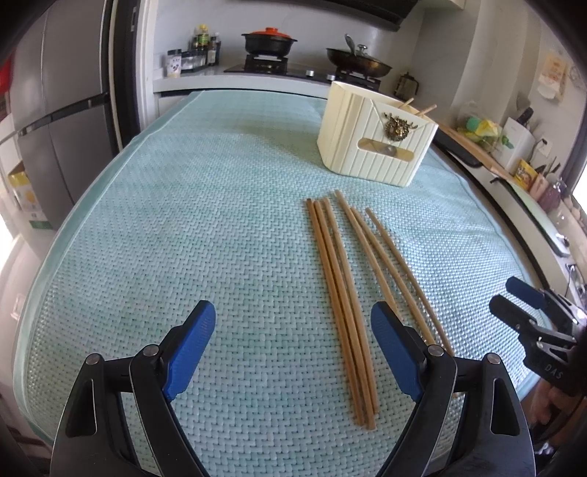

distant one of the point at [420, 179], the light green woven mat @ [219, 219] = point at [420, 179]
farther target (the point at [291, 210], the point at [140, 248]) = point at [291, 210]
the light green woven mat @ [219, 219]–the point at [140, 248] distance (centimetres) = 8.7
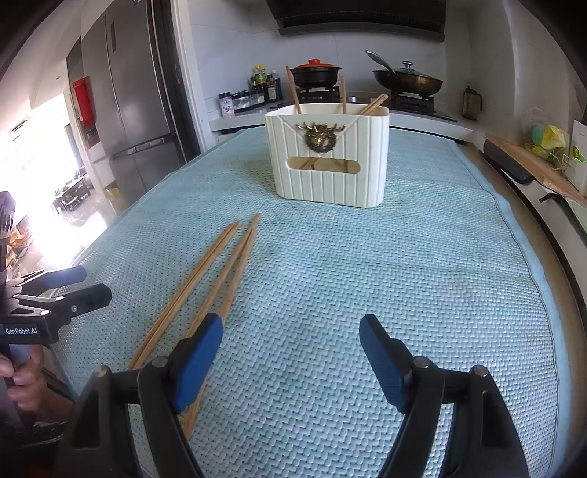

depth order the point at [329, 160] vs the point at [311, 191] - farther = point at [311, 191]
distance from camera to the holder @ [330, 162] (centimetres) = 26.3
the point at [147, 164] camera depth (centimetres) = 101.2
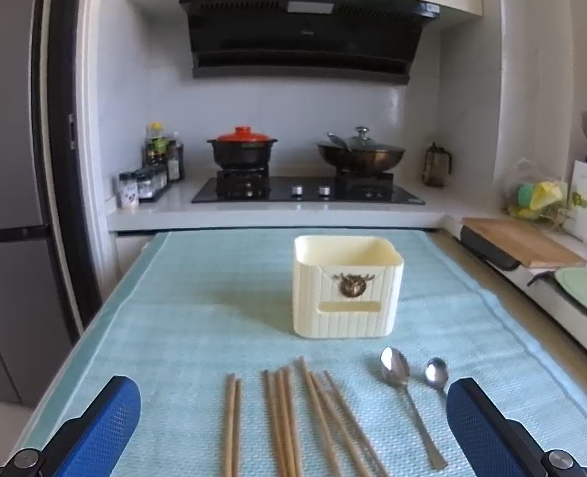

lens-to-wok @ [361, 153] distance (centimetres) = 117.2
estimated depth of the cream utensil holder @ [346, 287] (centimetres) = 52.0
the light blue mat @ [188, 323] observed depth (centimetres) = 58.4
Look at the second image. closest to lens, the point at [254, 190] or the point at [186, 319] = point at [186, 319]
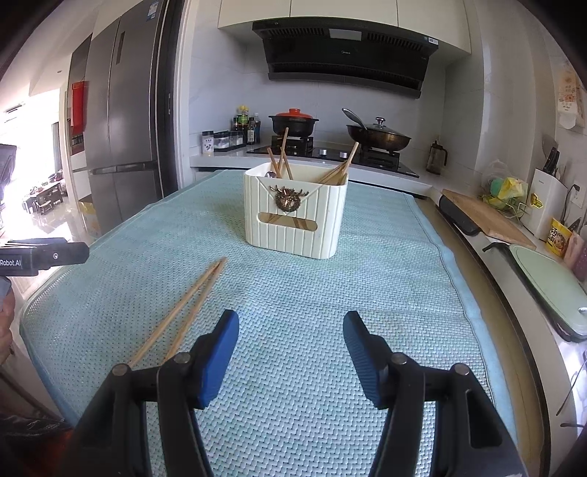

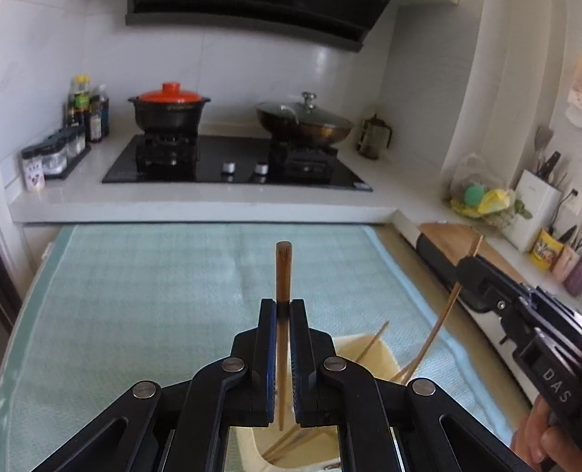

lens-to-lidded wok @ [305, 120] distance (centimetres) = 74.4
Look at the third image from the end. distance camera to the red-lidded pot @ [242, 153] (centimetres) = 121.0
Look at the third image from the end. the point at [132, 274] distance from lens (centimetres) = 75.2
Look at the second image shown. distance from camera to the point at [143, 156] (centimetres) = 98.4
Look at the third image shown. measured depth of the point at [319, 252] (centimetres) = 63.0
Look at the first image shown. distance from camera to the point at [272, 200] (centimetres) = 25.7
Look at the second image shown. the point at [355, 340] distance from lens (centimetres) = 16.3
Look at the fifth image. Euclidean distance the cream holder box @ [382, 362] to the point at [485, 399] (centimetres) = 29.6
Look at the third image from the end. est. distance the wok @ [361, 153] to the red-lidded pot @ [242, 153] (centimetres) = 39.3
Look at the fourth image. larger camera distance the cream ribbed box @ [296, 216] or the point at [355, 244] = point at [355, 244]
